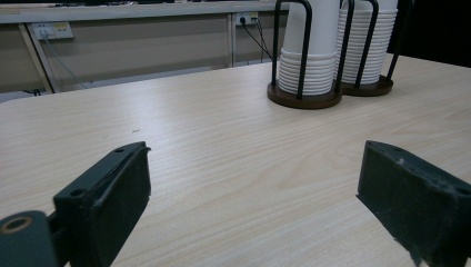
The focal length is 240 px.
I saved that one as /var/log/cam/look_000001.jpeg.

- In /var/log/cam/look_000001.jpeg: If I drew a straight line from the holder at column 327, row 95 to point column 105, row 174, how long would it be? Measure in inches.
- Best guess: 12.0 inches.
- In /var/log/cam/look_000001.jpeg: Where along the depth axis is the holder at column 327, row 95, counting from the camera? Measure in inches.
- I'd estimate 12.7 inches.
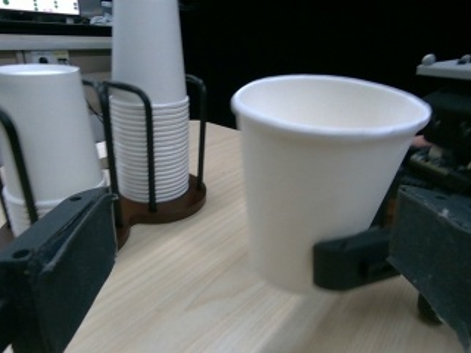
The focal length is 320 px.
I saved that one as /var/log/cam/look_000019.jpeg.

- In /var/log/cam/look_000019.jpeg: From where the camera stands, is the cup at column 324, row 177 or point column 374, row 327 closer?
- The cup at column 324, row 177 is in front.
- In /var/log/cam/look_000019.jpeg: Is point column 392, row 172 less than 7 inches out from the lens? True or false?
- true
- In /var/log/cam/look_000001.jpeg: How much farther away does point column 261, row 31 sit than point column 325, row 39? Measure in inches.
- 53.6 inches, approximately.
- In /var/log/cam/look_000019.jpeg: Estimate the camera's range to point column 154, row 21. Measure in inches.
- Roughly 10.1 inches.
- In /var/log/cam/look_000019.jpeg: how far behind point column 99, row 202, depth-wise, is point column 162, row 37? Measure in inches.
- Estimated 7.1 inches.
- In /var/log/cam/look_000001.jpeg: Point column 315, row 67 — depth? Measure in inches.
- About 11.8 inches from the camera.
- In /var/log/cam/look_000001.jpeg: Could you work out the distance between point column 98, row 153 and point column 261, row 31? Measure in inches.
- Looks like 63.1 inches.
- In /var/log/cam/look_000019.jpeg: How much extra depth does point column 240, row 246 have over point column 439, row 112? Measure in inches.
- 4.1 inches more distance.
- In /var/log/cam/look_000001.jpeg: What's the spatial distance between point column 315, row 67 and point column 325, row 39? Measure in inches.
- Around 1.3 inches, point to point.
